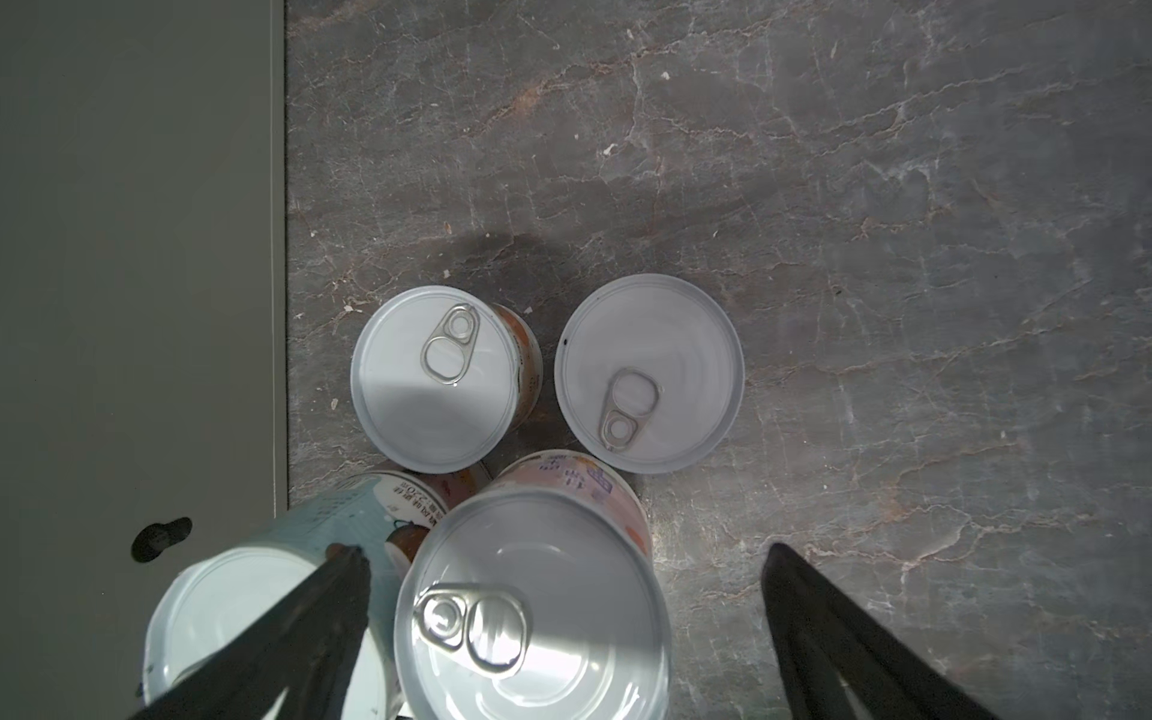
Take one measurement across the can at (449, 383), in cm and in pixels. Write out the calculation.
Physical size ≈ 7.5 cm
Opposite edges: (380, 307), (500, 439)
Size in pixels = sqrt((500 - 380)^2 + (439 - 307)^2) = 178 px
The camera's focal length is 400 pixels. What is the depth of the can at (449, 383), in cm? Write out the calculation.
Depth = focal length * physical size / size in pixels = 400 * 7.5 / 178 = 16.9 cm
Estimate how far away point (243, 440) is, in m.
0.217
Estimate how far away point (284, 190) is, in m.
0.245
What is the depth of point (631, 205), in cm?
22.3
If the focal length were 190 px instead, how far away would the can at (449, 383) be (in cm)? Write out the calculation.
Depth = focal length * physical size / size in pixels = 190 * 7.5 / 178 = 8.0 cm
